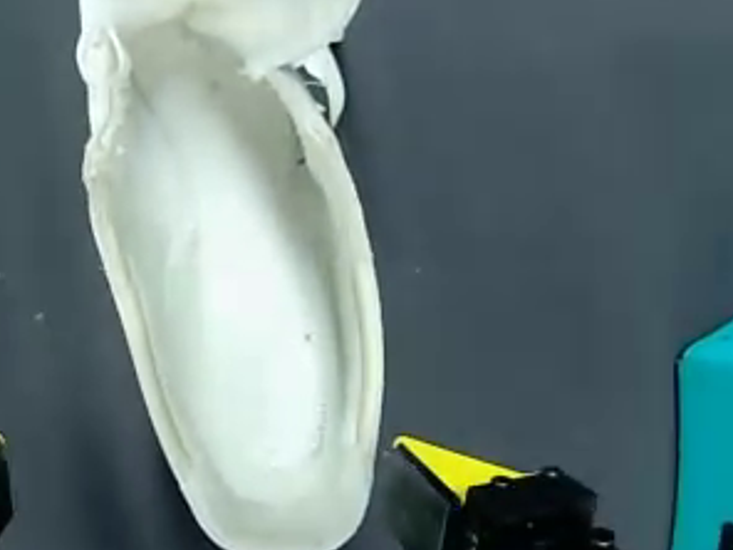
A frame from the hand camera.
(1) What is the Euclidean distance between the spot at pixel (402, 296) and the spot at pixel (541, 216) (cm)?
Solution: 8.6
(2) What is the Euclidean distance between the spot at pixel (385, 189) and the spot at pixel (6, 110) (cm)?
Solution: 19.3
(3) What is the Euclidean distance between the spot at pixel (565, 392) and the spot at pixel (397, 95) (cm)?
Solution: 17.3
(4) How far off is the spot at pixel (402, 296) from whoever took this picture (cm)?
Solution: 24.3
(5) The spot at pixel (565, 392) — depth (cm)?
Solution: 26.1
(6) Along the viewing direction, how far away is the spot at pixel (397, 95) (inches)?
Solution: 9.7
